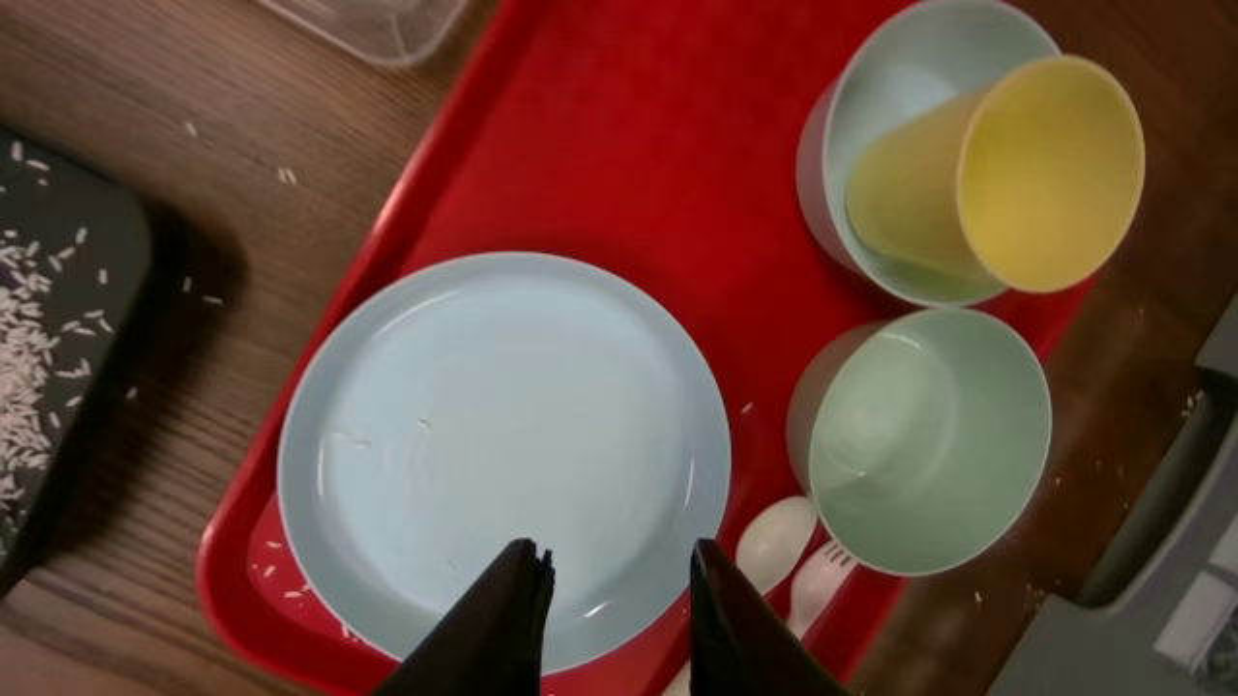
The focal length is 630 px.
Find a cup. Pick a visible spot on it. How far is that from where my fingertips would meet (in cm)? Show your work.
Where the fingertips would meet: at (613, 571), depth: about 9.5 cm
Cup: at (995, 190), depth: about 24.4 cm
Ahead = object depth - fingertip depth = 24.4 - 9.5 = 14.9 cm
Right of the fingertips: about 14.8 cm
Down from the fingertips: about -9.6 cm
Total distance = sqrt(ahead^2 + right^2 + down^2) = sqrt(14.9^2 + 14.8^2 + (-9.6)^2) = 23.1 cm
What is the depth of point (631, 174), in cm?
27.4
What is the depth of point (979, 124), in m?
0.228
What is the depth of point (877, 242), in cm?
26.0
